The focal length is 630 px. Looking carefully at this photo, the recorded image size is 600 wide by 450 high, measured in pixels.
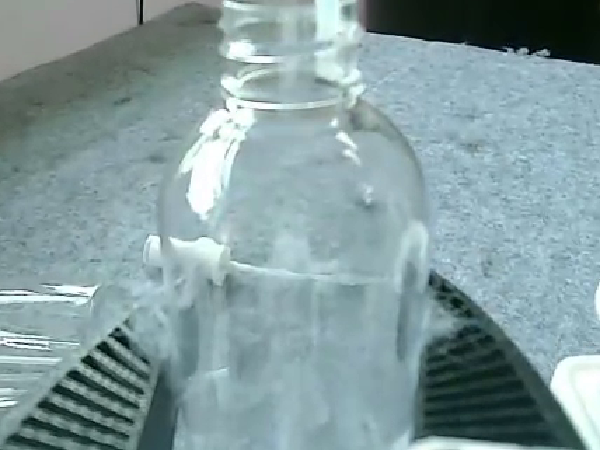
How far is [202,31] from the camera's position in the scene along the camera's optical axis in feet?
2.163

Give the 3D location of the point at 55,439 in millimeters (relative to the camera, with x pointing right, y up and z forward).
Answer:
(-34, -29, 87)

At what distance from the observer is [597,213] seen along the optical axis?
1.230 feet

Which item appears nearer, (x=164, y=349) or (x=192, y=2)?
(x=164, y=349)

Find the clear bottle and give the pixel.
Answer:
(289, 274)

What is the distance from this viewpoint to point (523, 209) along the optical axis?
1.242 feet

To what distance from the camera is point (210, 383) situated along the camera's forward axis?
10.8 centimetres

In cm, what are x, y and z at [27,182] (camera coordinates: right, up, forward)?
(-18.1, 2.8, 40.7)

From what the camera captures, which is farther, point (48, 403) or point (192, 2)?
point (192, 2)

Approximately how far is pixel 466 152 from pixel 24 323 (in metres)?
0.296

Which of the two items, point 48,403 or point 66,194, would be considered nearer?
point 48,403

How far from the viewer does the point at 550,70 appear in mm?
552

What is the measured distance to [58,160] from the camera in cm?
43.1

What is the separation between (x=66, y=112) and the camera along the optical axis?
0.494m

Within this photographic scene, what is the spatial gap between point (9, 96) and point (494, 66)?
41.8cm

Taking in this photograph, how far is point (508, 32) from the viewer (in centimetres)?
141.2

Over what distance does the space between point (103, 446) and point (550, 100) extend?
0.485 m

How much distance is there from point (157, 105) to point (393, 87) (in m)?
0.195
